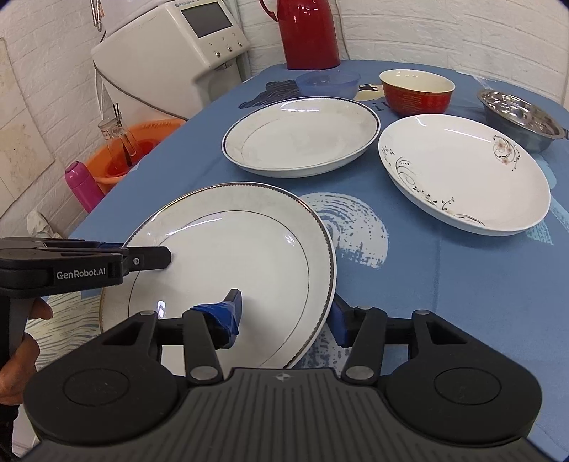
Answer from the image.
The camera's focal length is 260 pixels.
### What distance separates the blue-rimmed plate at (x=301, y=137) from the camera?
307 millimetres.

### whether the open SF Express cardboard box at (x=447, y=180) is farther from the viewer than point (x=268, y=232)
No open SF Express cardboard box in view, so I can't say.

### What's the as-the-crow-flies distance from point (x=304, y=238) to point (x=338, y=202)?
83 millimetres.

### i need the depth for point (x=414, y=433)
36 millimetres.

